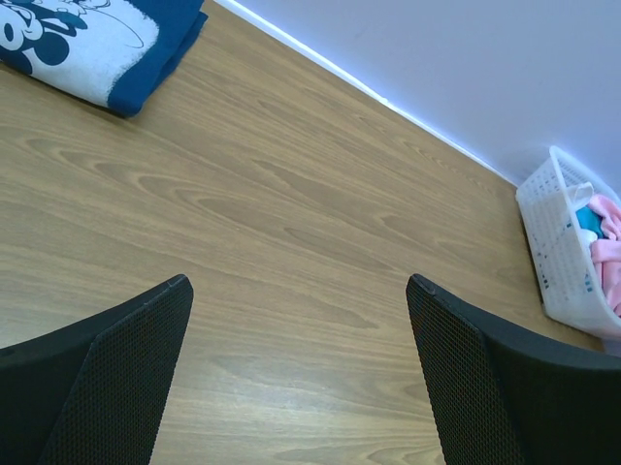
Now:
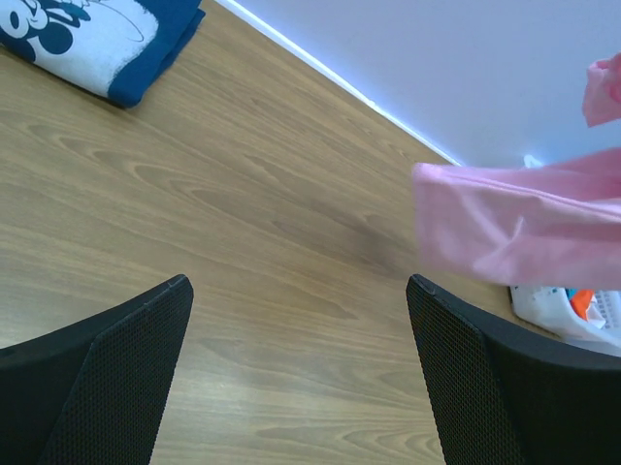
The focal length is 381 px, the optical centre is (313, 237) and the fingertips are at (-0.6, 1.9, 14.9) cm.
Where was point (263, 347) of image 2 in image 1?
[279, 362]
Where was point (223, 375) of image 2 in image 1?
[237, 394]
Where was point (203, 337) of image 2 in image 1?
[214, 355]
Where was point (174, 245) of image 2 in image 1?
[181, 258]
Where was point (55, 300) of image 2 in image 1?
[56, 322]
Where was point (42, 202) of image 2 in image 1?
[42, 219]
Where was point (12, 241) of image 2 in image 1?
[10, 262]
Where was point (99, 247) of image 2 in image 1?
[102, 264]
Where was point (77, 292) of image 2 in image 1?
[79, 312]
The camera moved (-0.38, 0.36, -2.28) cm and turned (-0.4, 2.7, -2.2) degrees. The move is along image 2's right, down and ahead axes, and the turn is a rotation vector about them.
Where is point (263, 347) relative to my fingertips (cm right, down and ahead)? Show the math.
In image 1: (279, 362)
Lens distortion: small
Corrected for the turn = (279, 362) rotated by (0.4, -2.7, 2.2) degrees = (256, 358)
Shift in y = 358 - 347 = 11 px
Pixels from centre = 358 - 237 = 121 px
Depth = (focal length × move down - pixels from centre × move ahead) / shift = (381 × 0.36 - 121 × (-2.28)) / 11 = (137.16 - (-275.88)) / 11 = 413.04 / 11 = 37.5 cm
Right of the camera = (x - centre x) × depth / focal length = (263 - 313) × 37.5 / 381 = -4.9 cm
Down from the camera = (y - centre y) × depth / focal length = (347 - 237) × 37.5 / 381 = 10.8 cm
Offset = (right, down, depth) - fingertips = (-4.9, 10.8, 37.5) - (-0.6, 1.9, 14.9) = (-4.3, 8.9, 22.6) cm
Between the fingers? no
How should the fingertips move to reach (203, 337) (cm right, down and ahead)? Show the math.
In image 1: (214, 355)
Lens distortion: small
Corrected for the turn = (214, 355) rotated by (0.4, -2.7, 2.2) degrees = (190, 349)
Shift in x = 190 - 203 = -13 px
Pixels from centre = 190 - 313 = -123 px
Depth = (focal length × move right - pixels from centre × move ahead) / shift = (381 × (-0.38) - (-123) × (-2.28)) / (-13) = (-144.78 - 280.44) / (-13) = -425.22 / (-13) = 32.7 cm
Right of the camera = (x - centre x) × depth / focal length = (203 - 313) × 32.7 / 381 = -9.4 cm
Down from the camera = (y - centre y) × depth / focal length = (337 - 237) × 32.7 / 381 = 8.6 cm
Offset = (right, down, depth) - fingertips = (-9.4, 8.6, 32.7) - (-0.6, 1.9, 14.9) = (-8.8, 6.7, 17.8) cm
Between the fingers? no
